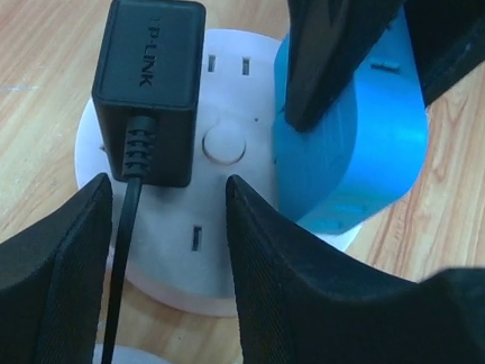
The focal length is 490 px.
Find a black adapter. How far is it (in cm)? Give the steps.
Position in the image: (151, 51)
Edge pixels: (93, 86), (197, 95)
Span in the image = √((197 − 93)² + (95 − 86)²) = 104 px
Physical span ≈ 2.6 cm
Distance = focal length × physical span ÷ span in the image = 490 × 2.6 ÷ 104 = 12.2 cm
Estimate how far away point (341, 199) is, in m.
0.111
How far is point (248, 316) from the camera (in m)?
0.097
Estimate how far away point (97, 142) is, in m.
0.180
